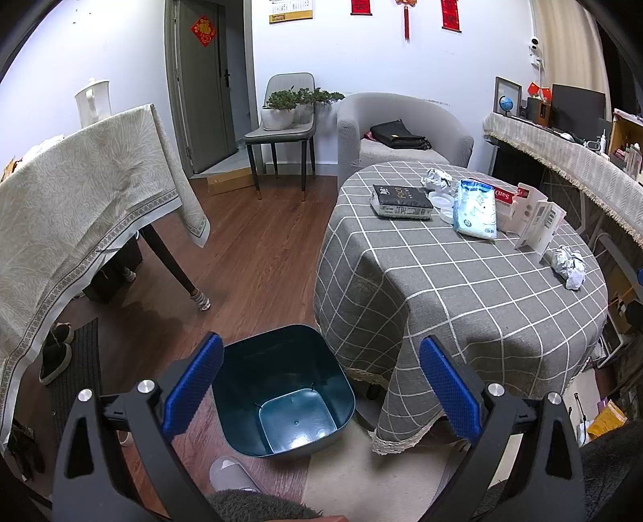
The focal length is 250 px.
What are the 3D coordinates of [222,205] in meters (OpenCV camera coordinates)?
(-0.642, -0.399, 1.517)

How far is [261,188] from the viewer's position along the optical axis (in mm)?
1699

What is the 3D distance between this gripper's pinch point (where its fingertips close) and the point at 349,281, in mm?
156

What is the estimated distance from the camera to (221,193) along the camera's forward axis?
1.690m

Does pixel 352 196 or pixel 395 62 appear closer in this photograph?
pixel 352 196

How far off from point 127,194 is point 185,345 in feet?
1.775

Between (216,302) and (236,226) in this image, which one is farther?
(236,226)

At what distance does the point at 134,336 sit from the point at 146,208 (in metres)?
0.587

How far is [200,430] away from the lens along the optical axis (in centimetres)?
51.6

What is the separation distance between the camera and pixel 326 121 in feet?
5.159

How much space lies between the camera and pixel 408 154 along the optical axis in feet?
3.676

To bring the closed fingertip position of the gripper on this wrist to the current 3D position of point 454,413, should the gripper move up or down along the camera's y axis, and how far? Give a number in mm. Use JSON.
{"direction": "down", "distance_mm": 19}

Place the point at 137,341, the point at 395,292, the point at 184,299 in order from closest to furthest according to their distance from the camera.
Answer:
the point at 395,292 < the point at 137,341 < the point at 184,299

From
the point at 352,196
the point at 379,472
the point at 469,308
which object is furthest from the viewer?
the point at 379,472

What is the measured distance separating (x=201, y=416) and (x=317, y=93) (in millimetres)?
1719

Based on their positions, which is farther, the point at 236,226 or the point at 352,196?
the point at 236,226

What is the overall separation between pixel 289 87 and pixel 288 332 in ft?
5.327

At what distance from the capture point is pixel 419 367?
0.202 meters

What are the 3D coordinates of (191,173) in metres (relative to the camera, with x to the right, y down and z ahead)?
(-1.286, -0.933, 2.133)

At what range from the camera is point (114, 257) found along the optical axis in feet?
2.818

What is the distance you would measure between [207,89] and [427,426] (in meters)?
2.934

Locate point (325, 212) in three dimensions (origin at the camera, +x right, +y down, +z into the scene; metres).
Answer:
(0.034, -0.300, 1.370)

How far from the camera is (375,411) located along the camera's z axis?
0.453 meters

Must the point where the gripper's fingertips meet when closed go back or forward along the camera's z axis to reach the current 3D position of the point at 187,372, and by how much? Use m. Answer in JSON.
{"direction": "back", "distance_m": 0.056}

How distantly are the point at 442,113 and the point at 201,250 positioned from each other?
1.559 m

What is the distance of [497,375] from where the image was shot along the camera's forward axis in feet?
0.571

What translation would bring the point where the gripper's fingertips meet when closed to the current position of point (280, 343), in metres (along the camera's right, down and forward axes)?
(-0.078, 0.122, 0.349)
